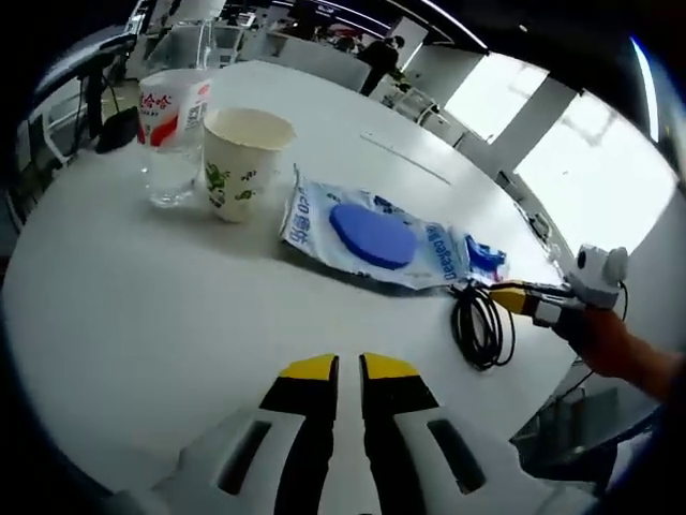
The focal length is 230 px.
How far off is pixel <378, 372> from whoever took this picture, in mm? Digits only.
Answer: 77
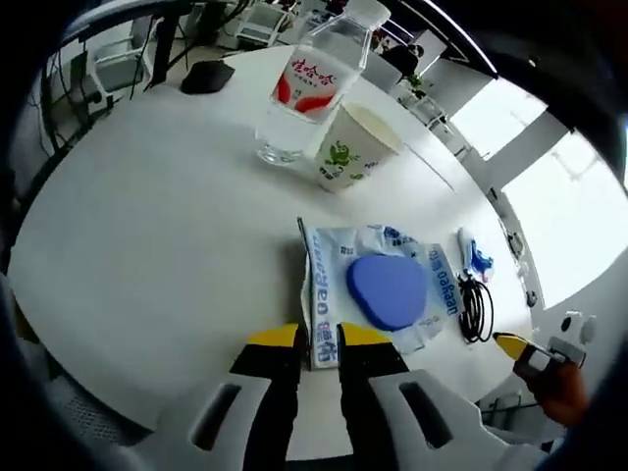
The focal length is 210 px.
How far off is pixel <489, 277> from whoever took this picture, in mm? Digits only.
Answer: 353
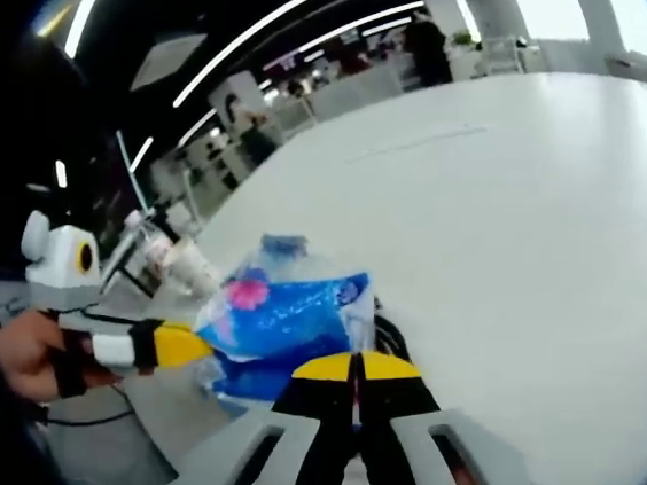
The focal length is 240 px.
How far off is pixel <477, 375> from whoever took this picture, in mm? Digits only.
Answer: 109
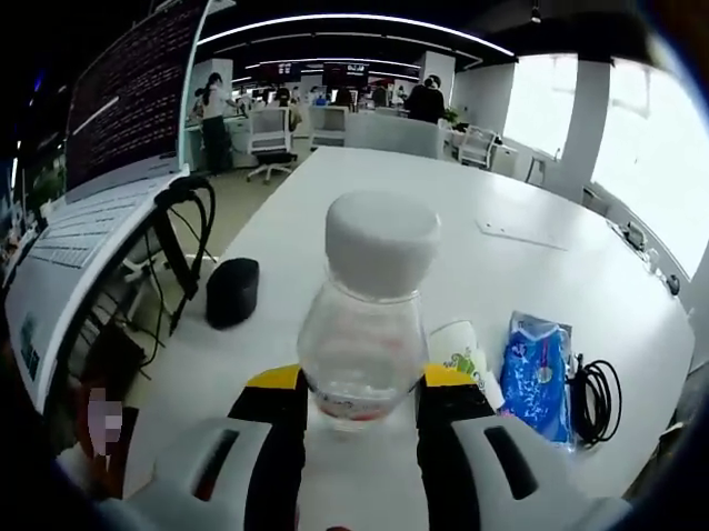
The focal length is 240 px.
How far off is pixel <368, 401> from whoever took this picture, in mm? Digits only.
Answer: 81
